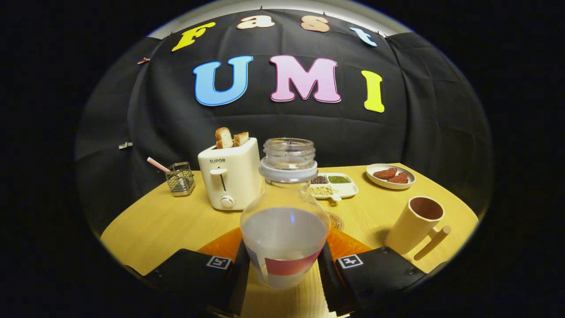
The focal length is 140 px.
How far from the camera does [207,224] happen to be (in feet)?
0.964

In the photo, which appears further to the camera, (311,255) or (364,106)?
(364,106)

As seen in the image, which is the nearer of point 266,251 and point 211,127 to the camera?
point 266,251

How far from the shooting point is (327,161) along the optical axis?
29.02 inches

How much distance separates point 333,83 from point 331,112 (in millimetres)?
185

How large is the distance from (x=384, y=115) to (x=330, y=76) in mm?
414

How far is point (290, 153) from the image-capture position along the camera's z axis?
77 mm

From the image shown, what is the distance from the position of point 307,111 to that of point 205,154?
524mm

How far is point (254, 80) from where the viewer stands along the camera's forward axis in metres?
0.567

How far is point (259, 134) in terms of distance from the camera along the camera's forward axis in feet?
2.169

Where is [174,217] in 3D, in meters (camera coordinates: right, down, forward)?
(-0.326, 0.176, 0.305)

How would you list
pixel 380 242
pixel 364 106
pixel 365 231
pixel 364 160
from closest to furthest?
pixel 380 242, pixel 365 231, pixel 364 106, pixel 364 160

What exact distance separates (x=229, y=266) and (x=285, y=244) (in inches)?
1.52

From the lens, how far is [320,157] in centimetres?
72.6

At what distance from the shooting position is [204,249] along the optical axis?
0.077 meters

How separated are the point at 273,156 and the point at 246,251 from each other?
0.286 ft

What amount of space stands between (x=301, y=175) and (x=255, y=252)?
0.069 m

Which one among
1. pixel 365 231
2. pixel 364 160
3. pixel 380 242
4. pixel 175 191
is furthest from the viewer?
pixel 364 160

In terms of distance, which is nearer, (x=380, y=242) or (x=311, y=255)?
(x=311, y=255)

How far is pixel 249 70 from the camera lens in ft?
1.788

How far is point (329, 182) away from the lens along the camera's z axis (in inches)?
18.68

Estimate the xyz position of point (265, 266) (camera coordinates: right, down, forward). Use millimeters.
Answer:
(-15, 91, 85)

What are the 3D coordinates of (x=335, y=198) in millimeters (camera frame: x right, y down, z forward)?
(134, 105, 363)
